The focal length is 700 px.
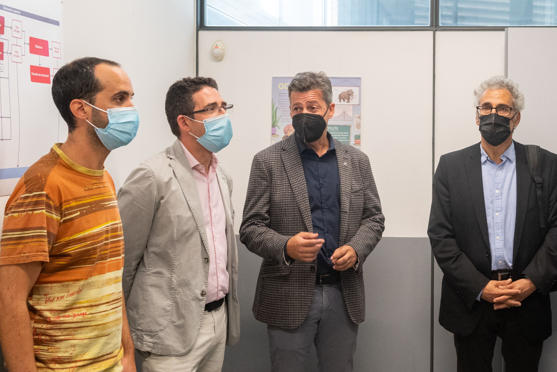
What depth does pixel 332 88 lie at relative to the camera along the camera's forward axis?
331 cm

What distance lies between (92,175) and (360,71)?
1.79m

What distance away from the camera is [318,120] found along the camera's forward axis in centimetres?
281

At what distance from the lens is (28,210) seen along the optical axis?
1.83m

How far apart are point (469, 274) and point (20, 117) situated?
5.92 ft

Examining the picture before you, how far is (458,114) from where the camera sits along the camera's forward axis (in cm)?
337

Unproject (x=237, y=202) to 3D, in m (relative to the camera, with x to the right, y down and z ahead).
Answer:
(-0.20, 0.08, 3.55)

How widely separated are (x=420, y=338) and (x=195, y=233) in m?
1.50

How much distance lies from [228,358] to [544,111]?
195 centimetres

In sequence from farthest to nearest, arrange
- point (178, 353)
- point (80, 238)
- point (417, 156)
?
point (417, 156) → point (178, 353) → point (80, 238)

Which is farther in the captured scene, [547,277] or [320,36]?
[320,36]

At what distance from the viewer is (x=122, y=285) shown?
2.32 metres

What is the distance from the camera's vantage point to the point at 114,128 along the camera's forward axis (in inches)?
79.1

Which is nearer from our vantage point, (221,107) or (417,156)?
(221,107)

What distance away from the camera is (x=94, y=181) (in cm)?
200

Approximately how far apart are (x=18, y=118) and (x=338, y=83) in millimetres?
1722

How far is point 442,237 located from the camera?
2937 mm

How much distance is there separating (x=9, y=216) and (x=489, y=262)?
75.0 inches

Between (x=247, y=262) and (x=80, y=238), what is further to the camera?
(x=247, y=262)

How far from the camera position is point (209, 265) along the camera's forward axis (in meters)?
2.49

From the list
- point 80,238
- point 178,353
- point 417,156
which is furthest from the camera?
point 417,156

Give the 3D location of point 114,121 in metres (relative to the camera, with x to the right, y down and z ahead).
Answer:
(-0.45, -0.18, 2.01)

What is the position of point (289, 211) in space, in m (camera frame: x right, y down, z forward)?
(0.05, 0.10, 2.83)
